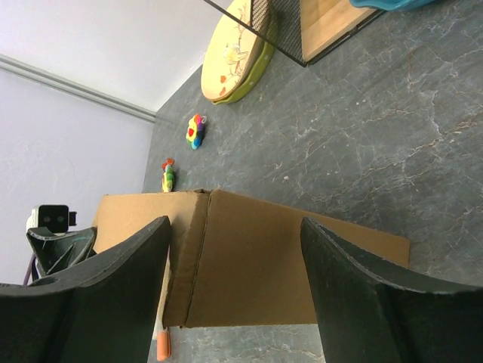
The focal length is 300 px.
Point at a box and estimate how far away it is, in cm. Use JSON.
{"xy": [238, 274], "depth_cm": 13.8}
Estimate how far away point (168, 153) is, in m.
0.75
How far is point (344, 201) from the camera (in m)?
0.29
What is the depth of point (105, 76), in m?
0.82
